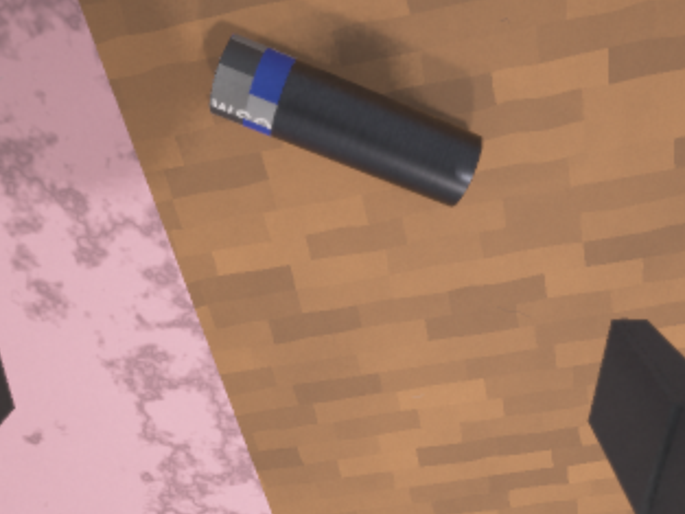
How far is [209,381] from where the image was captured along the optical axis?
8.64 inches

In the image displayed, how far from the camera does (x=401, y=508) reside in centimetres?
23.9

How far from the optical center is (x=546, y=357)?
207 millimetres

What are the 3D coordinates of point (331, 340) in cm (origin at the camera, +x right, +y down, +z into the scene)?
(-0.4, 2.9, 20.9)

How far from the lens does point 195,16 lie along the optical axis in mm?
172

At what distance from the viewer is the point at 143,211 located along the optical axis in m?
0.20

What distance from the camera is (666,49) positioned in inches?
6.57

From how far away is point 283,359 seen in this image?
214mm

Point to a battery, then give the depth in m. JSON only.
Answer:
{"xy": [344, 121], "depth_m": 0.159}

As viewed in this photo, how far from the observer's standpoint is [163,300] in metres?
0.21
